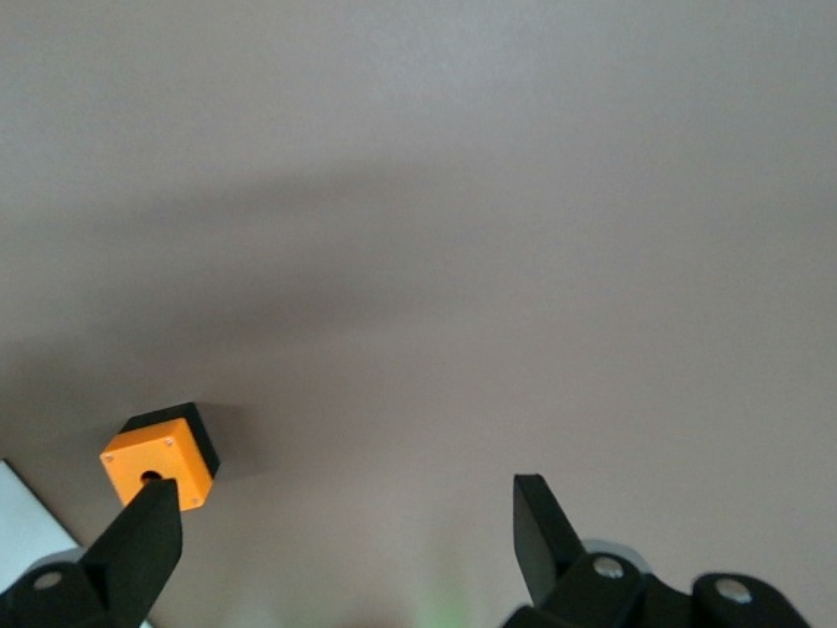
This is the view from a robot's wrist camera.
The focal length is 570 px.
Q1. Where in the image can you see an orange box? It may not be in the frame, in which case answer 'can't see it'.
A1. x=163, y=454

